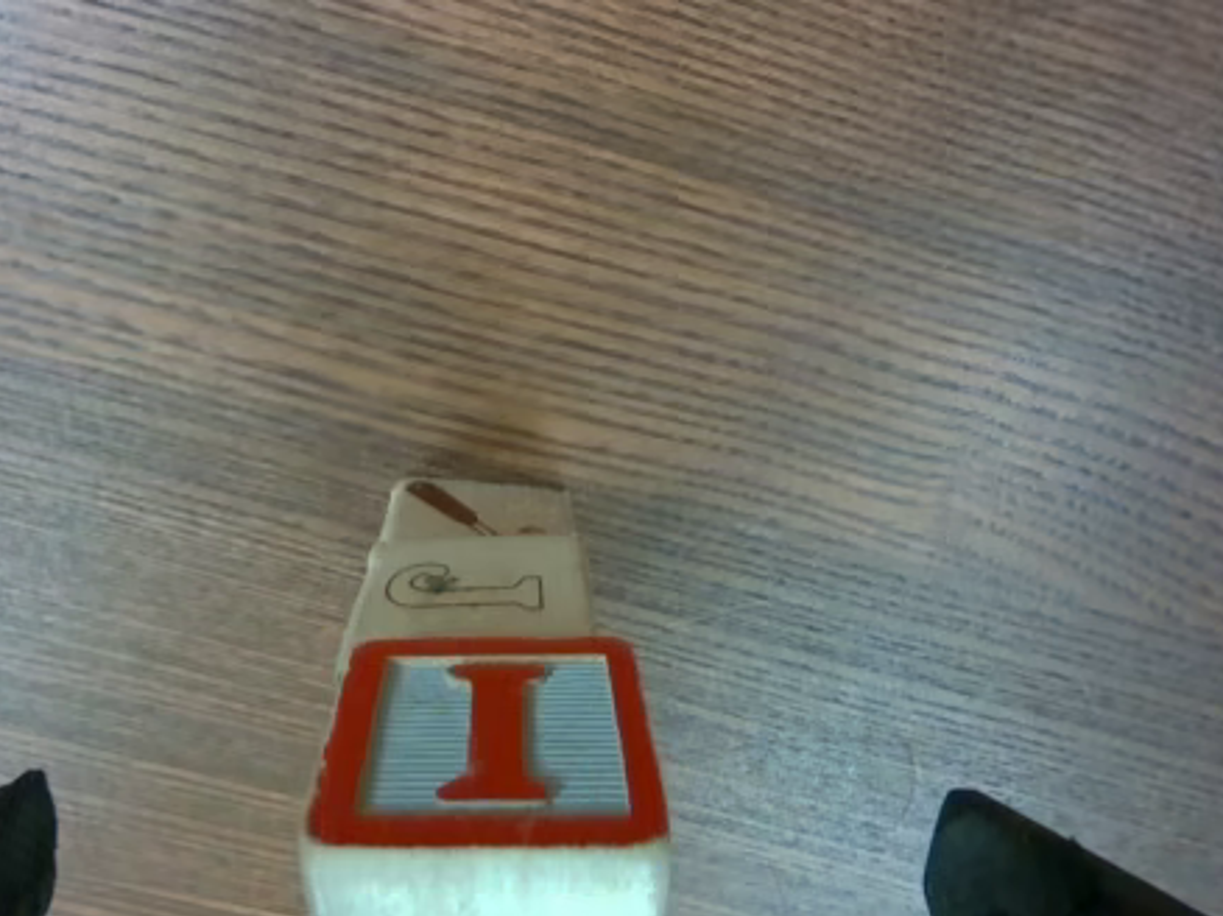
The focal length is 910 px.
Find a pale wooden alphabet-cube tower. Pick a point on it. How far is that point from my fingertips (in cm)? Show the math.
Where the fingertips would meet: at (489, 833), depth: about 9.5 cm
Pale wooden alphabet-cube tower: at (484, 841), depth: about 7.1 cm
Forward = object depth - fingertip depth = 7.1 - 9.5 = -2.4 cm
Right of the fingertips: about 0.0 cm
Down from the fingertips: about -0.8 cm
Distance = sqrt(forward^2 + right^2 + down^2) = sqrt((-2.4)^2 + 0.0^2 + (-0.8)^2) = 2.5 cm
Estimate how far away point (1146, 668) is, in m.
0.168
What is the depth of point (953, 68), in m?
0.127
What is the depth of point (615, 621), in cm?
16.6
